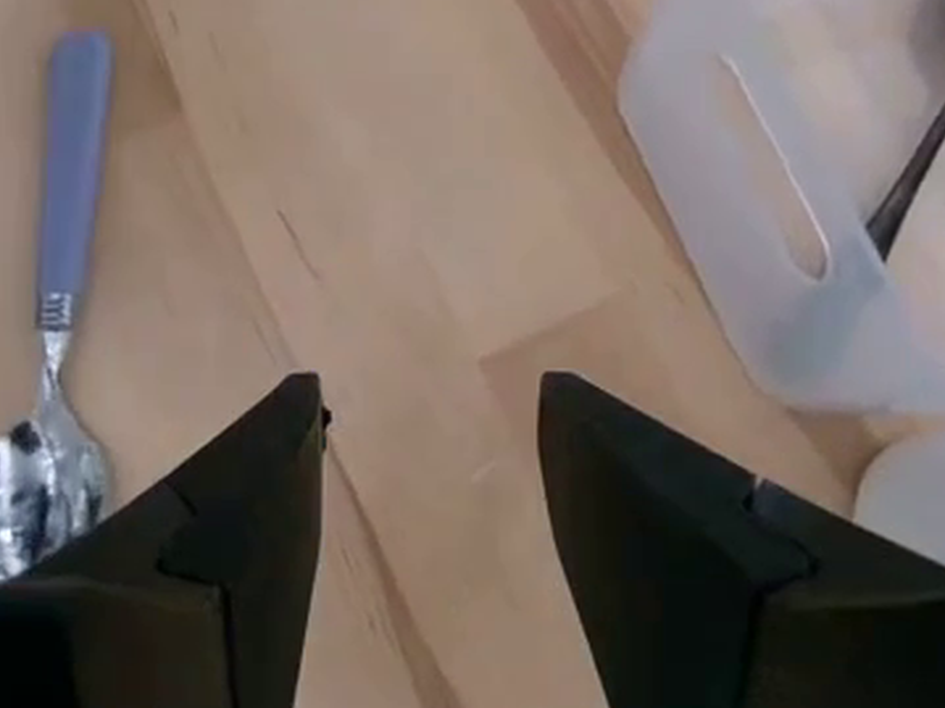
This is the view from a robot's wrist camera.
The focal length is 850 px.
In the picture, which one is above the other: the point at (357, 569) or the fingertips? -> the fingertips
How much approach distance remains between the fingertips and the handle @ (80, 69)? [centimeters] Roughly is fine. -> 17
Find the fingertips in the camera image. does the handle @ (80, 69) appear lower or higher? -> higher
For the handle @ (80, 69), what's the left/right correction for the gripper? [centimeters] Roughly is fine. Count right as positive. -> -10
